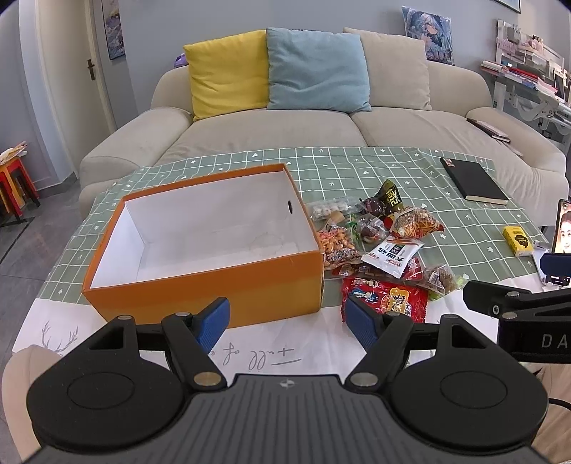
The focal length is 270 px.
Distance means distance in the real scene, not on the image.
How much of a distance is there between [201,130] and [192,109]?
1.109 feet

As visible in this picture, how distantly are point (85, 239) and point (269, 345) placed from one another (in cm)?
51.3

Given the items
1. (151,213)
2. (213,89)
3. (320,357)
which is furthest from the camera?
(213,89)

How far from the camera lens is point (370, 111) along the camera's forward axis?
989mm

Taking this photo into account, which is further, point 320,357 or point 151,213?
point 151,213

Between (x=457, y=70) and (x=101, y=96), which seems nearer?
(x=457, y=70)

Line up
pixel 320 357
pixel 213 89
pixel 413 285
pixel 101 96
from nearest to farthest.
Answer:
pixel 320 357 → pixel 413 285 → pixel 213 89 → pixel 101 96

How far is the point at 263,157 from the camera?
72.6cm

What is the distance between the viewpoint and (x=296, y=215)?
1.289ft

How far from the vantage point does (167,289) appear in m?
0.27

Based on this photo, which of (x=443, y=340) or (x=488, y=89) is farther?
(x=488, y=89)

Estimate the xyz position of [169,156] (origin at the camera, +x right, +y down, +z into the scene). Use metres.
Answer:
(-0.394, -0.278, 0.810)

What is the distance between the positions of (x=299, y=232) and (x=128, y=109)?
284.9 cm

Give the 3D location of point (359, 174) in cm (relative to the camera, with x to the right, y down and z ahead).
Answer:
(18.1, -15.8, 62.6)

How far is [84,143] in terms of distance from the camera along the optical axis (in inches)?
76.76

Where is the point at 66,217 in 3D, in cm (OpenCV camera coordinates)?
(-154.6, -14.7, 139.3)

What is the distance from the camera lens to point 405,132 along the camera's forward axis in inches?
32.36

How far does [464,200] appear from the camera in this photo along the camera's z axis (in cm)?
52.4

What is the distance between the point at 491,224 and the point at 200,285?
0.57 m

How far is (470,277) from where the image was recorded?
36.6 centimetres

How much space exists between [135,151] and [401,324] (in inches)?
38.58

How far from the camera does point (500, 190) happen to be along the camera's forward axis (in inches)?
20.77

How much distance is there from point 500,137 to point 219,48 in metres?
1.33
